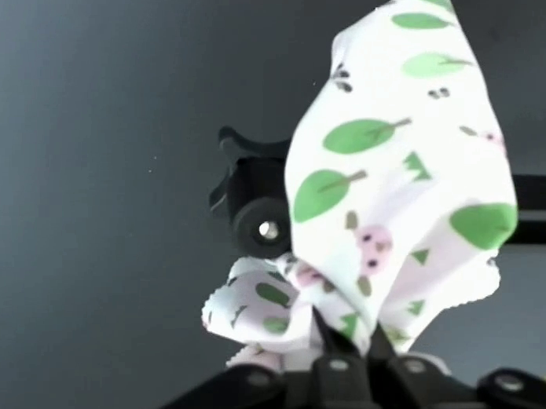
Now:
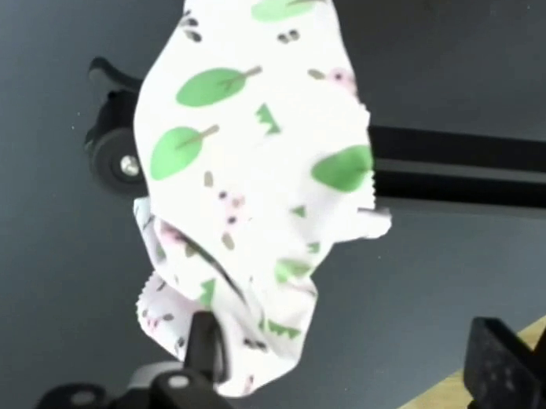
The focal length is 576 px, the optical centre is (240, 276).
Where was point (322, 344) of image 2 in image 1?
hidden
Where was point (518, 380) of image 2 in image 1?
on the gripper
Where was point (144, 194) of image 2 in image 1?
[283, 255]
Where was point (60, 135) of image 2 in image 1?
[139, 178]
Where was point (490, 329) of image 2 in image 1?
moved
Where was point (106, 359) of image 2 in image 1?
[177, 389]
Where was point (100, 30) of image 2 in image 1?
[178, 78]
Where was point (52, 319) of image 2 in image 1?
[126, 353]
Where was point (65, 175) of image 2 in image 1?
[142, 216]
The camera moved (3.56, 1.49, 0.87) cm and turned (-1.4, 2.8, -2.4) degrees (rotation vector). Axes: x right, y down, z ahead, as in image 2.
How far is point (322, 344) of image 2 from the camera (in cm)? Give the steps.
Same point in image 1: hidden, so can't triangulate
Estimated depth ≈ 58.6 cm
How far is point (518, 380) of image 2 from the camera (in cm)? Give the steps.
Same point in image 1: it moves with the camera, so can't triangulate
Estimated depth ≈ 14.9 cm
